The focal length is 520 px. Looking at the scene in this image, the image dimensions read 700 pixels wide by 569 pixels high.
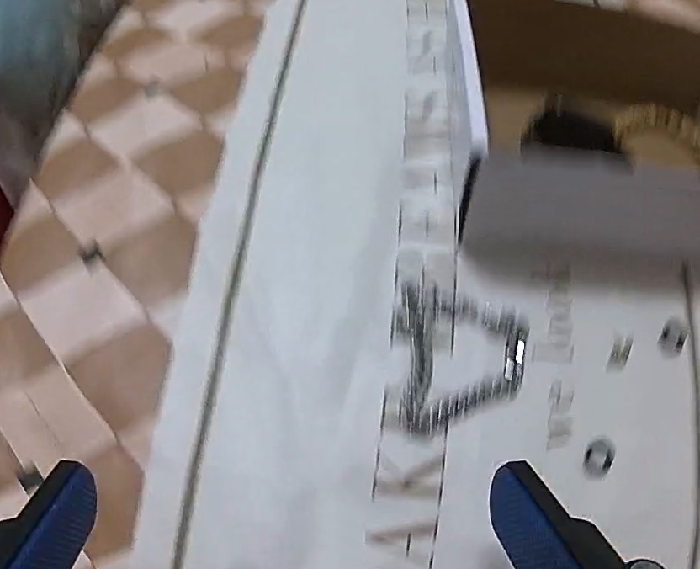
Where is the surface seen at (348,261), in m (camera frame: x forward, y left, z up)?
(0.238, 0.000, 0.011)

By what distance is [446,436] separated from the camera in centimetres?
20.1

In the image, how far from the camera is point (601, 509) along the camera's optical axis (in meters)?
0.183

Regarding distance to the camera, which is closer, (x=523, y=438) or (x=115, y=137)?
(x=523, y=438)

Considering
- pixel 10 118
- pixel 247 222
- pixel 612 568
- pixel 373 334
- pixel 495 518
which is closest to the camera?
pixel 612 568

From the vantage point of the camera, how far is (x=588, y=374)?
20.9 cm

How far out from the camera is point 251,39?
316 mm

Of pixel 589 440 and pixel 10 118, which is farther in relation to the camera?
pixel 10 118

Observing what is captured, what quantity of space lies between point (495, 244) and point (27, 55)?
0.353m

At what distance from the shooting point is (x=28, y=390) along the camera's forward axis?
0.708ft

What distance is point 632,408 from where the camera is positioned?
0.201 m

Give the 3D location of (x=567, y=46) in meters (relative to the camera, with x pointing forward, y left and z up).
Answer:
(0.252, -0.126, 0.135)

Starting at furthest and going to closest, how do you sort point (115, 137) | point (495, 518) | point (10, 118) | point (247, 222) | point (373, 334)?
point (10, 118) > point (115, 137) > point (247, 222) > point (373, 334) > point (495, 518)

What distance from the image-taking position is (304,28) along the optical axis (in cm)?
31.7

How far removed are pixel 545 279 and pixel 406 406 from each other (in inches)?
3.49

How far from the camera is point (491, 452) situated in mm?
198

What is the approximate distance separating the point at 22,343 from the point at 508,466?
9.36 inches

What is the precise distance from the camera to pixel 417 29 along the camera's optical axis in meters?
0.311

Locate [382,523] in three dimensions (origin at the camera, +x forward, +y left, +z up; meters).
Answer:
(0.187, -0.014, -0.093)

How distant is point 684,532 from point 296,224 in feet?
0.771

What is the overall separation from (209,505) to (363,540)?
6.5 centimetres

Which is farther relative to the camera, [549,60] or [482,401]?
[549,60]

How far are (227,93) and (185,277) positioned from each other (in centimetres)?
12.5
